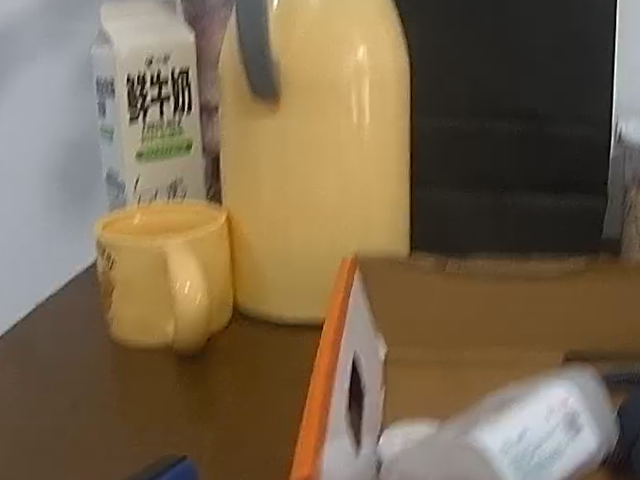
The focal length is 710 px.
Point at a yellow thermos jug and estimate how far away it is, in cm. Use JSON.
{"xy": [311, 56], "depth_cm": 43.5}
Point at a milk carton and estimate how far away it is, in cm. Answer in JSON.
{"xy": [143, 52], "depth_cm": 51.2}
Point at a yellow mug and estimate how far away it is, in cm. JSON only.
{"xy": [164, 257], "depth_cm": 42.6}
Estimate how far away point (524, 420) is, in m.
0.27
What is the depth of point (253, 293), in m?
0.50
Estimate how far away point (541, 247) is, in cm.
61.7
